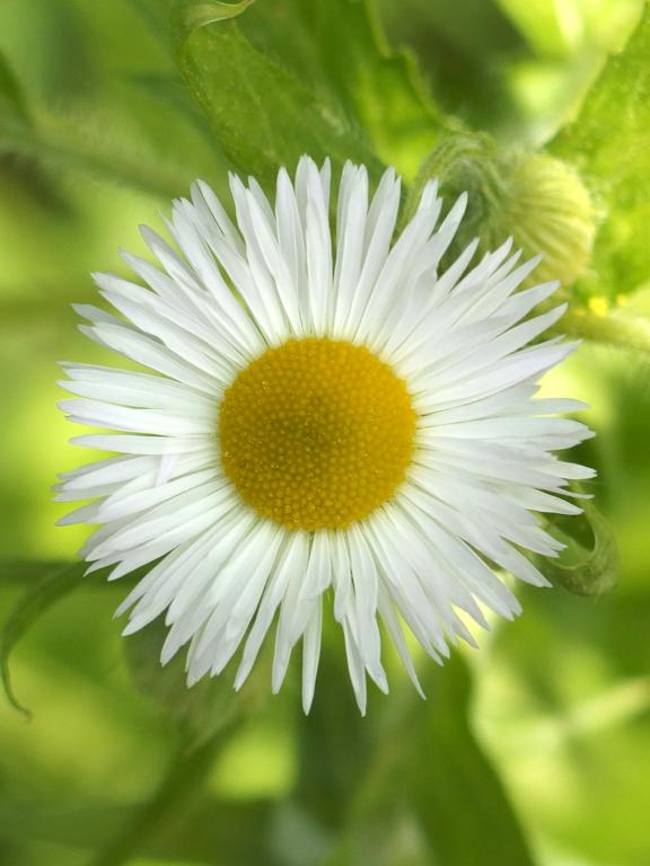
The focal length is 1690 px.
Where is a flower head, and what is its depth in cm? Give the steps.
Position in the image: (319, 429)
Opposite edges: (130, 632), (504, 244)
Span in the image = √((504 - 130)² + (632 - 244)²) = 539 px
Actual span ≈ 1.7 cm
Depth = focal length · actual span / span in the image = 1690 · 1.7 / 539 = 5.3 cm
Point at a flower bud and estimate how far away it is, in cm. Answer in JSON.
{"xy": [520, 203], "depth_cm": 5.7}
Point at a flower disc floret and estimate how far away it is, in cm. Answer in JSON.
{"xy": [316, 434], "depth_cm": 5.3}
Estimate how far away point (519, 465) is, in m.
0.051
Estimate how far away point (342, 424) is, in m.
0.053
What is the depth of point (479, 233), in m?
0.057
